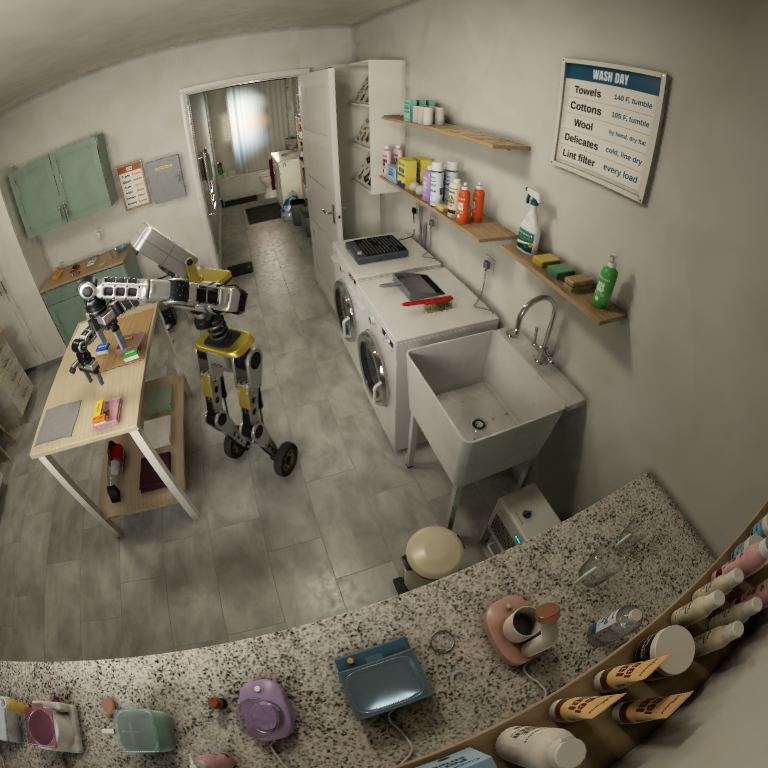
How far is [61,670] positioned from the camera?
0.673m

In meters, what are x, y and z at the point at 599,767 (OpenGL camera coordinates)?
(0.262, -0.466, -0.263)

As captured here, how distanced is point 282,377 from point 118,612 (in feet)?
6.478

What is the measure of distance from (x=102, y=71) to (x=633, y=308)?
3.986m

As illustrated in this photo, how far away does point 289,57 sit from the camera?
2.486 m

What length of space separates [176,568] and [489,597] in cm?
169.2

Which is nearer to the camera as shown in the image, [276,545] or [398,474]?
[276,545]

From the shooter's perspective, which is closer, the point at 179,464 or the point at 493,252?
the point at 493,252

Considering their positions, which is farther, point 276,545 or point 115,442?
point 115,442

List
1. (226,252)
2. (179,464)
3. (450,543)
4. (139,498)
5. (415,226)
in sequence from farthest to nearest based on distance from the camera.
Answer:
(226,252) > (415,226) > (179,464) > (139,498) > (450,543)

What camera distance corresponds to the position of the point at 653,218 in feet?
3.129

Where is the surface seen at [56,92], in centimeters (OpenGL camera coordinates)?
(-273.2, 243.2, -181.6)

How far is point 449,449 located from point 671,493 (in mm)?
886

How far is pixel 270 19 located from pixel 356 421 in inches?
118.77

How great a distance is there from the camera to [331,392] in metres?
2.764

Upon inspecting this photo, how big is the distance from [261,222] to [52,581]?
207.92 inches

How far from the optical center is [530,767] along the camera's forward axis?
220mm

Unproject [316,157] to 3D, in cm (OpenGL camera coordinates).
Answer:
(-53.4, 179.0, -274.0)

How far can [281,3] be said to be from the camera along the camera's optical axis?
1.513 m

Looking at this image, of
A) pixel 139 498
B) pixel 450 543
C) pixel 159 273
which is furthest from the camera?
pixel 159 273

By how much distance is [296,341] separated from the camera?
3.204 meters

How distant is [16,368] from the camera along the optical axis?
2.443 m

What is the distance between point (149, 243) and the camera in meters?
1.158
